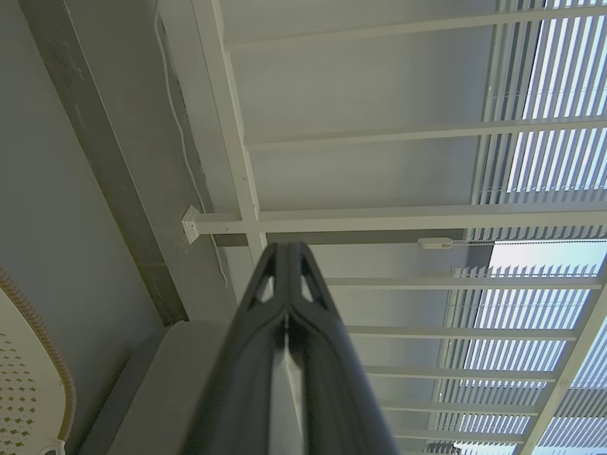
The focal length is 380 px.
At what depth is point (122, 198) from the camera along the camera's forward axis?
27.16 inches

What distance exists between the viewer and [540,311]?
1.092 m

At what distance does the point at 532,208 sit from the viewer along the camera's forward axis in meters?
0.821

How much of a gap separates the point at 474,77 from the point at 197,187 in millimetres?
705

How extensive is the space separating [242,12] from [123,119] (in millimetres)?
388

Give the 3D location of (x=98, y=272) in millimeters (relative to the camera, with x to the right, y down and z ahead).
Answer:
(-382, 84, 672)

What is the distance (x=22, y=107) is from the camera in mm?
515

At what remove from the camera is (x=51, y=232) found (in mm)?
564

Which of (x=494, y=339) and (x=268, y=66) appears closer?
(x=268, y=66)

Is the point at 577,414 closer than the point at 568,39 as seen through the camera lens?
No

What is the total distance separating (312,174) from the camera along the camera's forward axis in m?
1.062

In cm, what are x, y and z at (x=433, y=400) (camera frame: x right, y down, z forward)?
(45.5, 60.7, 135.1)

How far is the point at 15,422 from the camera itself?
1.325 feet

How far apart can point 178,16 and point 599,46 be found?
2.803ft

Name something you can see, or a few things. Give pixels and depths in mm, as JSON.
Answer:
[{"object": "basket", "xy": [9, 307], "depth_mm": 357}]

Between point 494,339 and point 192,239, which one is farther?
point 494,339

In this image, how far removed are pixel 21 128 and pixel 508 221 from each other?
2.951 feet

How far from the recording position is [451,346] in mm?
1203
